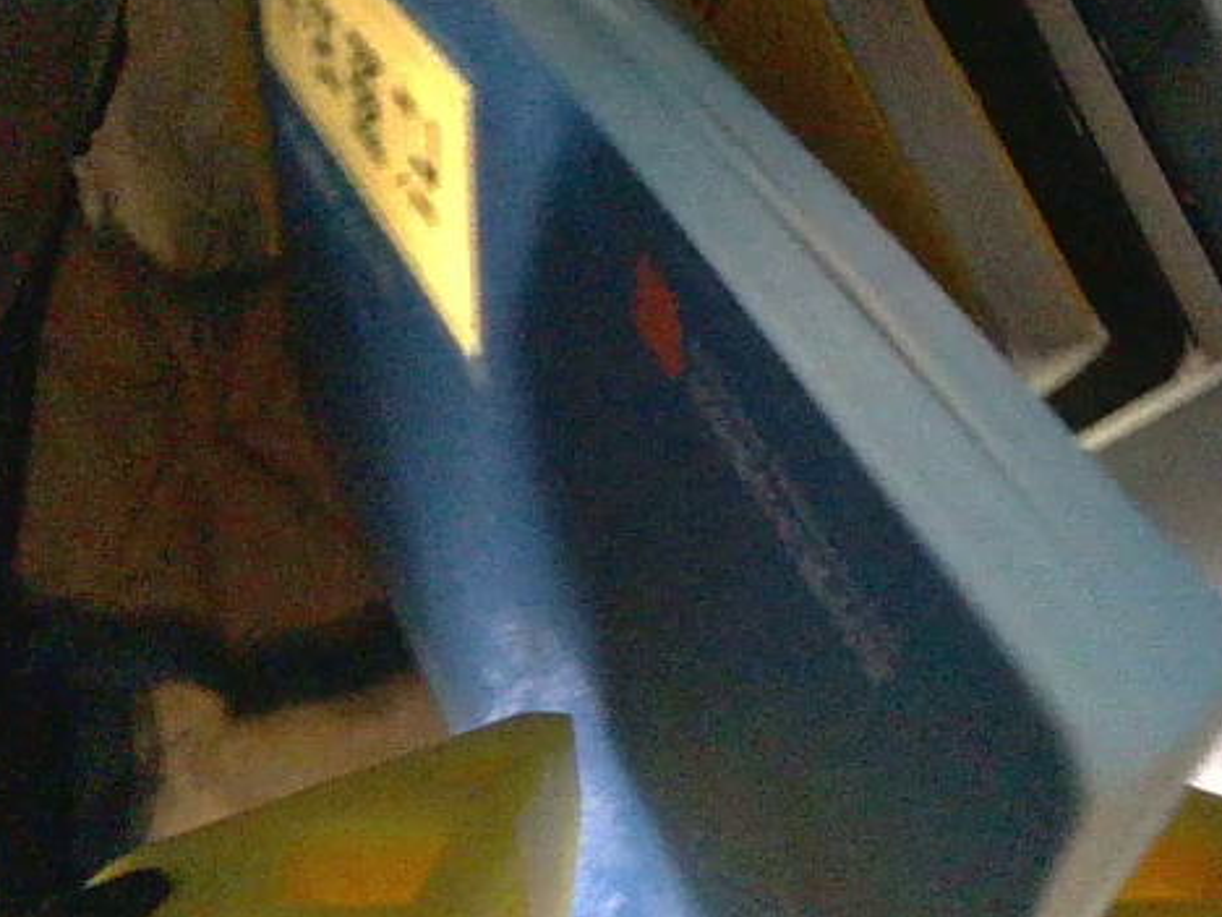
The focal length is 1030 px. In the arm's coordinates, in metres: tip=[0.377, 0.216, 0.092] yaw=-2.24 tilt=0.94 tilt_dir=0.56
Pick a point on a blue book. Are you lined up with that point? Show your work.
Blue book: pixel (748, 612)
Spot straight below the gripper: (739, 766)
Offset right in the picture ≈ 0.012 m
Offset up in the picture ≈ 0.021 m
Picture right, in the arm's axes = (cos(yaw), sin(yaw)) = (cos(-2.24), sin(-2.24)) = (-0.620, -0.784)
Picture up, in the arm's axes = (-sin(yaw), cos(yaw)) = (0.784, -0.620)
Move = offset right * picture right + offset up * picture up = 0.012 * (-0.620, -0.784) + 0.021 * (0.784, -0.620) = (0.009, -0.022) m
New position = tip + move = (0.377, 0.216) + (0.009, -0.022) = (0.386, 0.194) m
Length of the move = sqrt(0.009^2 + (-0.022)^2) = 0.024 m
Lined up (within 0.02 m)? 0.024 >= 0.02, so no
